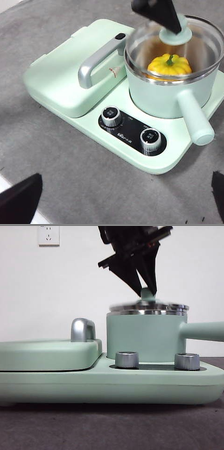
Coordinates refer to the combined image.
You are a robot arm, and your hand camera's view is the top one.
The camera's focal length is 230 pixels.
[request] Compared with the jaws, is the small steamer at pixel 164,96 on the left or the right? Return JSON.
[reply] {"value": "right"}
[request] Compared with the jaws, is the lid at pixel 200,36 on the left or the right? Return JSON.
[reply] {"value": "right"}
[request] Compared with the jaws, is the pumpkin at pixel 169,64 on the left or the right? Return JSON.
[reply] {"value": "right"}
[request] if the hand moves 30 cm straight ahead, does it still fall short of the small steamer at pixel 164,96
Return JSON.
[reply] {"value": false}
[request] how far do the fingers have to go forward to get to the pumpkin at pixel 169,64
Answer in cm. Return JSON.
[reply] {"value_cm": 31.9}
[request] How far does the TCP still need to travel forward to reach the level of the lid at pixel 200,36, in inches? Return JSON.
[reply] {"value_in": 12.4}
